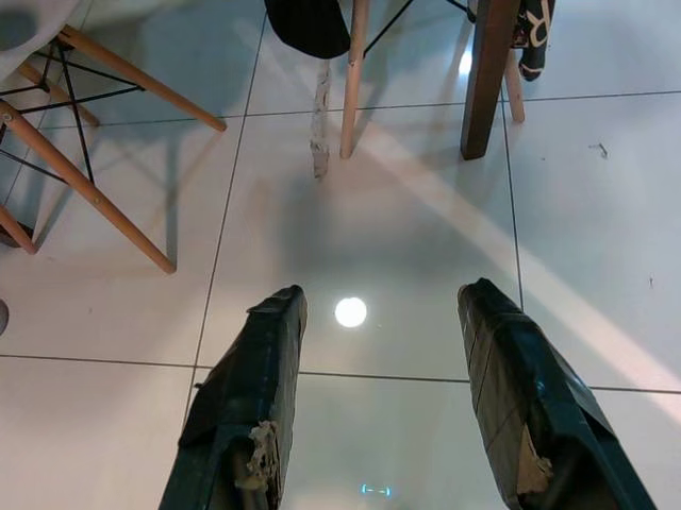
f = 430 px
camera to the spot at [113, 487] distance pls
69.8 centimetres
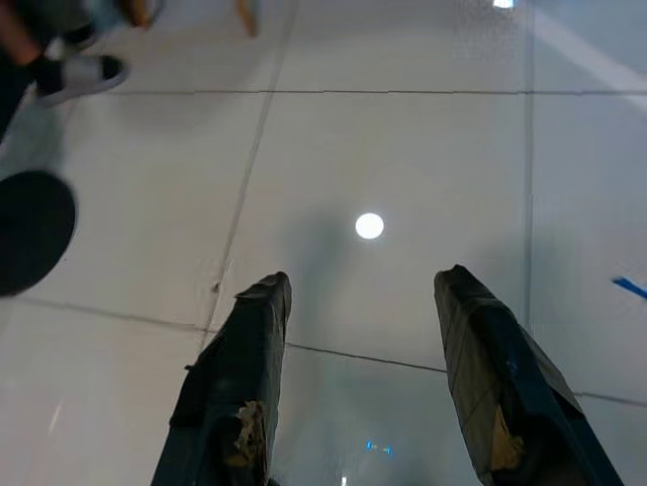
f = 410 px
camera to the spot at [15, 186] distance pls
97.8 centimetres
